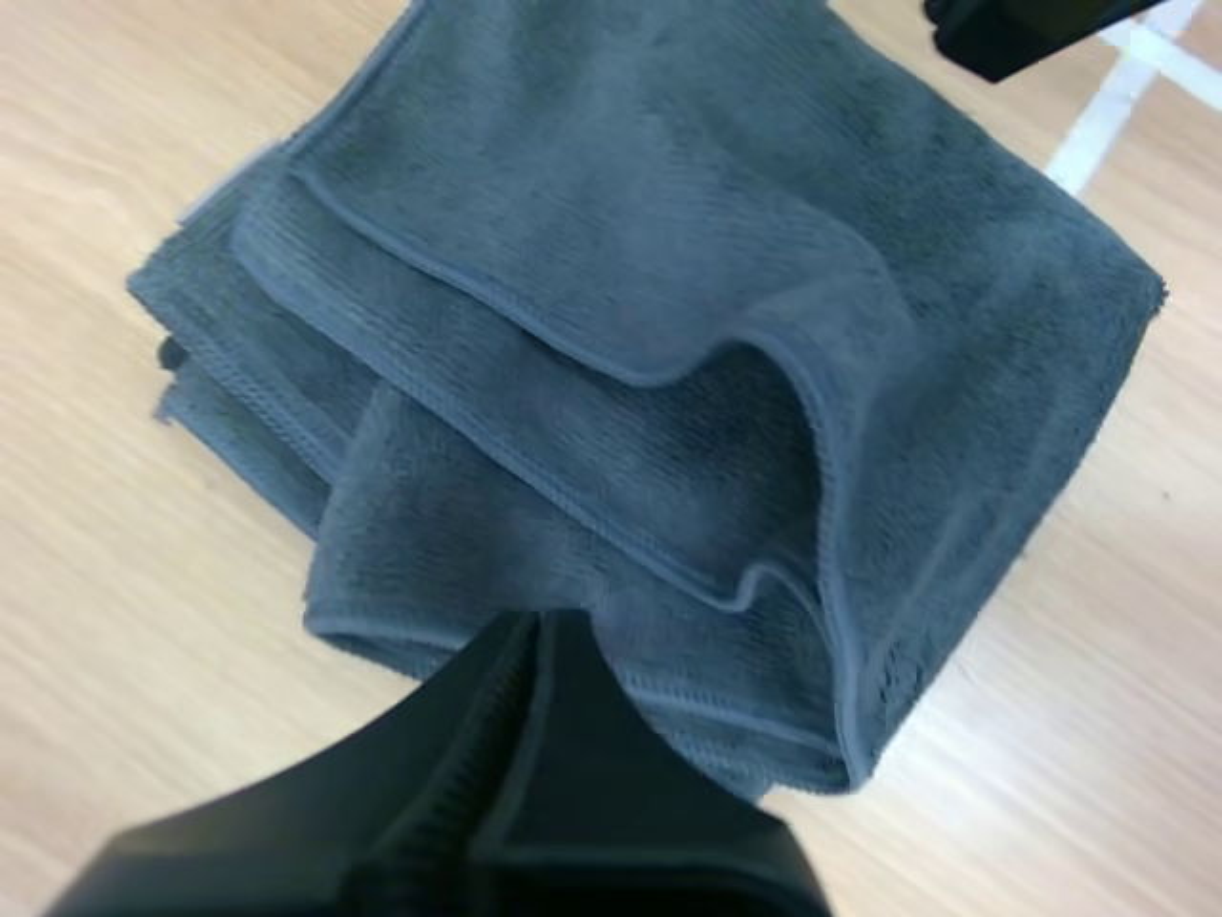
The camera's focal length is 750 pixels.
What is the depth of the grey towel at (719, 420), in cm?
17.1
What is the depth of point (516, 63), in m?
0.180
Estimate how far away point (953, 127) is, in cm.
19.1
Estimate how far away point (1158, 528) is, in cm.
20.1
